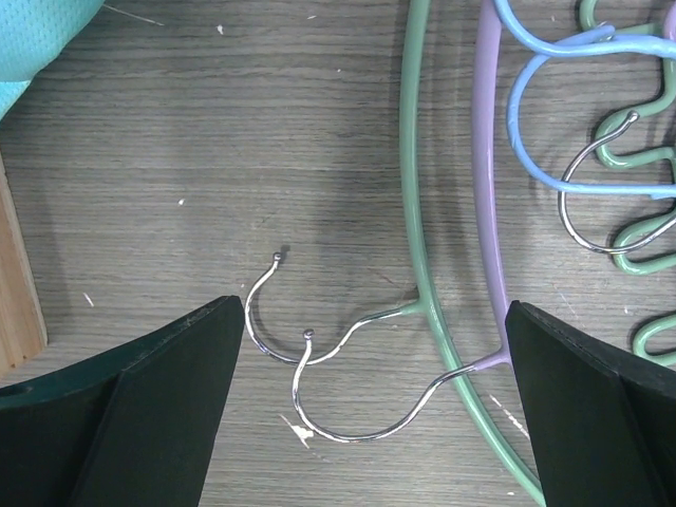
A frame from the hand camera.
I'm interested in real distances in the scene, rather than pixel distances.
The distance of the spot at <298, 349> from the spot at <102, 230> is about 10 cm.
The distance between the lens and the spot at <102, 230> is 22 cm.
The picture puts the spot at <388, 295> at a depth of 21 cm.
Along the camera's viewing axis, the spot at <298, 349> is 22 cm out.
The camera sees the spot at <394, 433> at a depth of 23 cm.
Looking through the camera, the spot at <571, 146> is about 18 cm away.
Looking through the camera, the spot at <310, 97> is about 19 cm away.
